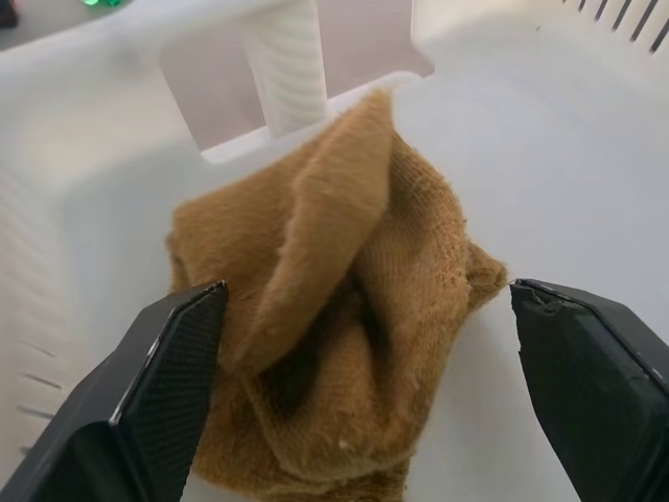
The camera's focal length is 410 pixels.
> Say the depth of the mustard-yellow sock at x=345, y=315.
I'd say 94 mm.
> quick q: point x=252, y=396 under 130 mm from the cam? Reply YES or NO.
YES
